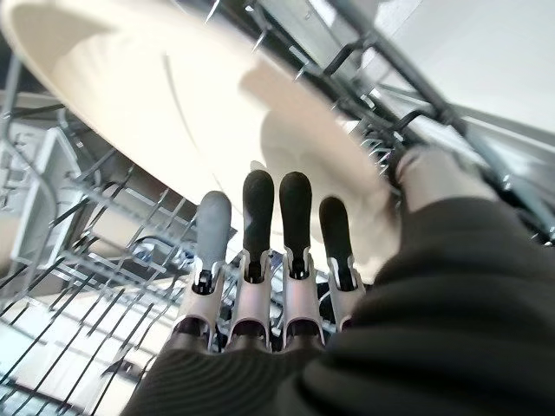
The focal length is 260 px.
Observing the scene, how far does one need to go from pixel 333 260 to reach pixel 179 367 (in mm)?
63

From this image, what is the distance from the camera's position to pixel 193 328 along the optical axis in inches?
3.42

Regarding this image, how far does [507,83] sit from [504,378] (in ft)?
0.793

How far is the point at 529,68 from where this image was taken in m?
0.183

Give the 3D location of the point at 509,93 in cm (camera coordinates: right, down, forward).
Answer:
(17.2, -8.6, 19.2)

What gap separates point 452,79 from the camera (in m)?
0.251

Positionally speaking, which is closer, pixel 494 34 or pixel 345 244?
pixel 345 244

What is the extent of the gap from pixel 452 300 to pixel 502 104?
223mm

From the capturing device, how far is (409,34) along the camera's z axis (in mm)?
367

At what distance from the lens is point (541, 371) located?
0.037 m

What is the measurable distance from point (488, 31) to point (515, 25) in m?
0.027

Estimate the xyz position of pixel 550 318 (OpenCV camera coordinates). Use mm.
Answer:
(45, 17, 42)

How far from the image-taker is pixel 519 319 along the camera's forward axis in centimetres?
4.2

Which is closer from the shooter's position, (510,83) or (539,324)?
(539,324)

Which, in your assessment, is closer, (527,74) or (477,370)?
(477,370)

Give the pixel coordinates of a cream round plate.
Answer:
(173,94)

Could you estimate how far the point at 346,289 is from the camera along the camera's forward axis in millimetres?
99

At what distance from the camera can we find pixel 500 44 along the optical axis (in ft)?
0.714
